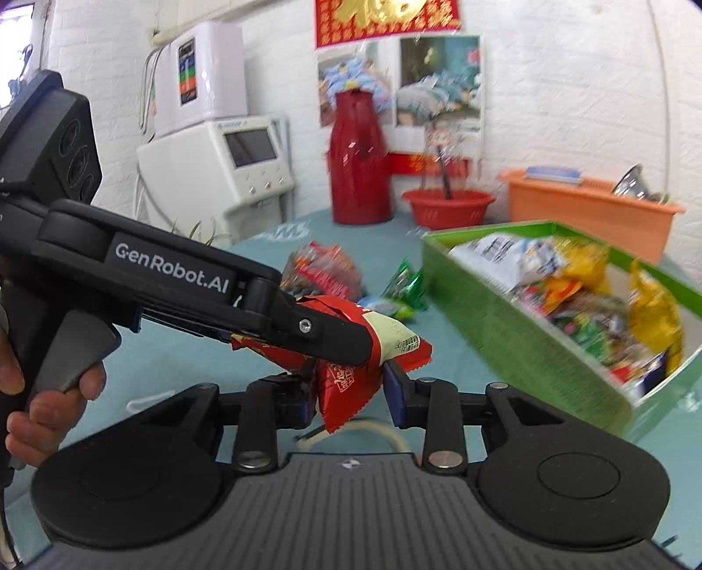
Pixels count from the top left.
Query: From where this photo was taken, how far away is the surface at (573, 132)? Report lengths in meters. Tell me briefly.
Result: Close to 0.506 metres.
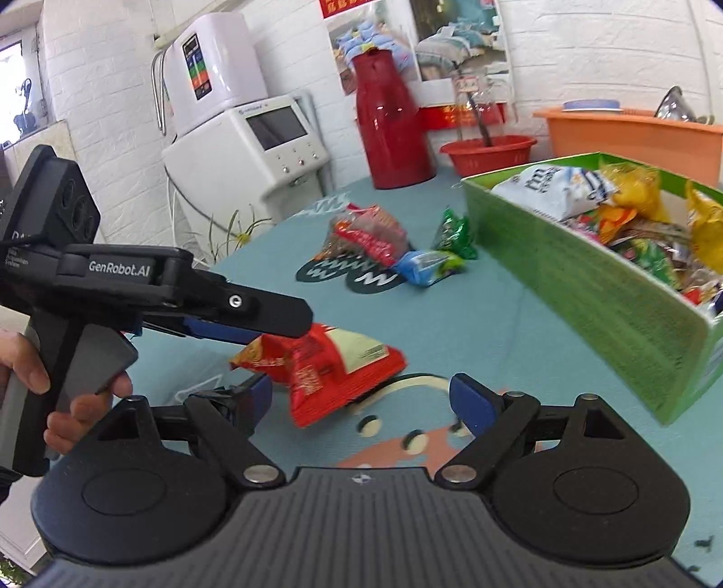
Query: From where this photo was taken, how far away is the surface at (526, 269)? Report lengths in meters. Tell me briefly.
Result: Close to 0.242 metres.
